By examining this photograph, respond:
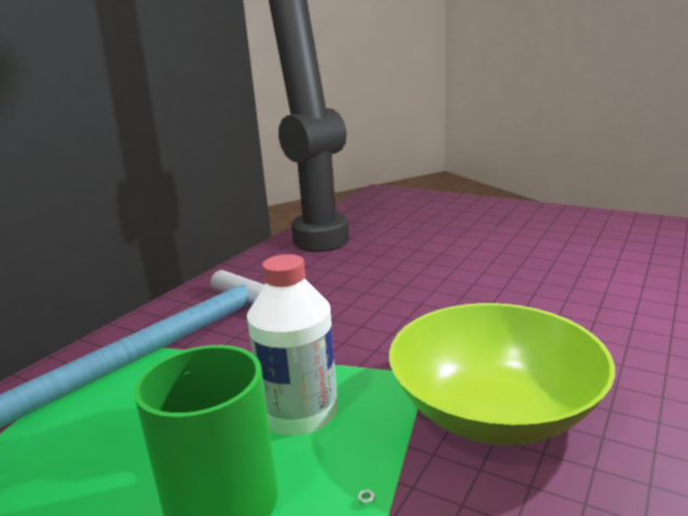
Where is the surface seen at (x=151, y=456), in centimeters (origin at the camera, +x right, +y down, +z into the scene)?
(-11.5, 11.8, 35.6)

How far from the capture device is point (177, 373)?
39.3 centimetres

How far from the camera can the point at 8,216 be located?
82.2cm

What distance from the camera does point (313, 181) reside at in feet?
2.58

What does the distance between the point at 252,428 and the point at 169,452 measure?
48mm

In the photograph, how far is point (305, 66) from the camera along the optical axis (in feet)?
2.43

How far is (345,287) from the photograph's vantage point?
70.1 centimetres

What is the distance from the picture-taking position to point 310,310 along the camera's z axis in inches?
16.97

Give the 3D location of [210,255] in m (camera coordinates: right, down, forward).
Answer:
(-0.262, -0.005, 1.166)

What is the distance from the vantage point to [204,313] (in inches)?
24.29

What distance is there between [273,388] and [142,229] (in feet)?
2.16

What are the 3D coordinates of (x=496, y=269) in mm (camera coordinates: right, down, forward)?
(191, 14, 721)

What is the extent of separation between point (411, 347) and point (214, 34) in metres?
0.82

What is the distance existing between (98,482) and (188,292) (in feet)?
1.02

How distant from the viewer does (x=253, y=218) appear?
1260mm

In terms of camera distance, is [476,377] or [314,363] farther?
[476,377]

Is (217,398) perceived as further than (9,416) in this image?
No

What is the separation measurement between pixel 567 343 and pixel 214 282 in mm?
400

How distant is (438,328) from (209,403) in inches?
8.29

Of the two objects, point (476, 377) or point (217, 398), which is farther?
point (476, 377)

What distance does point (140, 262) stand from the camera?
1024 millimetres
